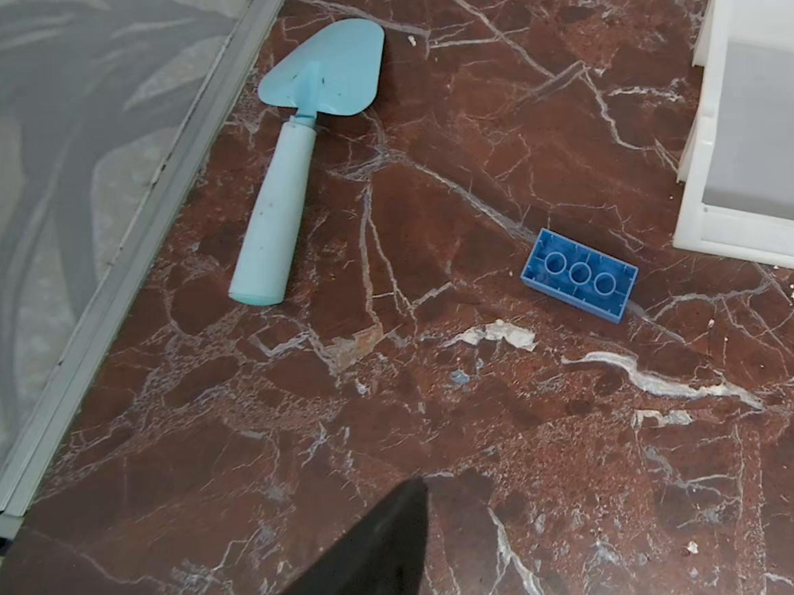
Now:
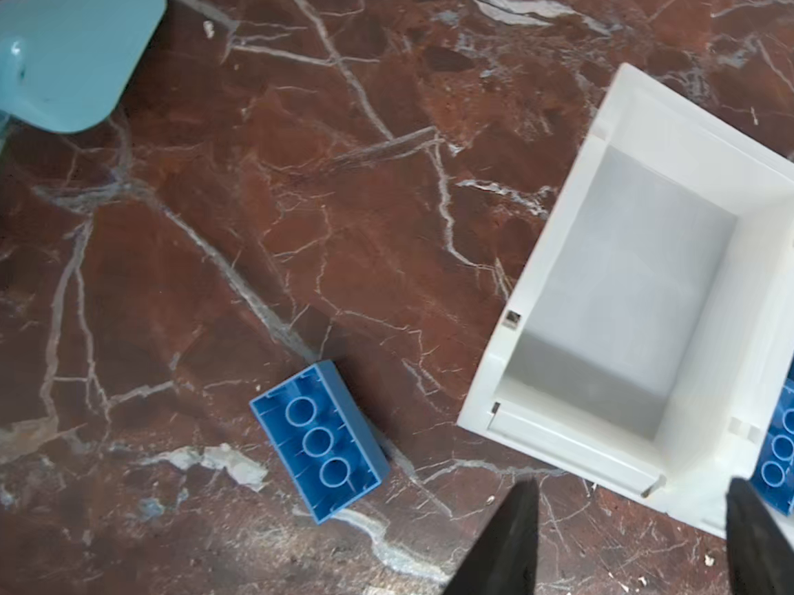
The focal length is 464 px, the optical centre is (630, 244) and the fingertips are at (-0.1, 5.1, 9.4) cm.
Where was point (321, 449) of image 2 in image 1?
[585, 277]
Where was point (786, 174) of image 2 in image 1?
out of view
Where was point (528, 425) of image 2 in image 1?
[734, 222]
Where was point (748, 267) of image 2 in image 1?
out of view
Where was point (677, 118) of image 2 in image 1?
out of view
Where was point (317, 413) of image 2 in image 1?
[567, 260]
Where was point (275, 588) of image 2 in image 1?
[565, 424]
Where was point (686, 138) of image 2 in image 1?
out of view
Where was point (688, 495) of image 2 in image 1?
out of view
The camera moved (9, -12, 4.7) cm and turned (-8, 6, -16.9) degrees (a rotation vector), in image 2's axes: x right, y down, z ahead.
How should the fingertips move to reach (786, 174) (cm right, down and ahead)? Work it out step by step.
Match in image 1: out of view, so can't triangulate
Estimated depth: about 23.4 cm
Right of the camera: about 7.9 cm
Down from the camera: about -3.3 cm
From the fingertips = (right, down, depth) - fingertips = (7.9, -3.3, 23.4) - (-0.1, 5.1, 9.4) = (8.0, -8.4, 14.0) cm
Between the fingers? no
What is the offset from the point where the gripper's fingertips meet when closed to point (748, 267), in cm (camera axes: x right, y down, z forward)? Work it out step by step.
Match in image 1: out of view, so can't triangulate
Estimated depth: about 26.2 cm
Right of the camera = (x - centre x) * depth / focal length = (748 - 630) * 26.2 / 464 = 6.7 cm
Down from the camera = (y - centre y) * depth / focal length = (267 - 244) * 26.2 / 464 = 1.3 cm
From the fingertips = (right, down, depth) - fingertips = (6.7, 1.3, 26.2) - (-0.1, 5.1, 9.4) = (6.8, -3.8, 16.8) cm
Between the fingers? no
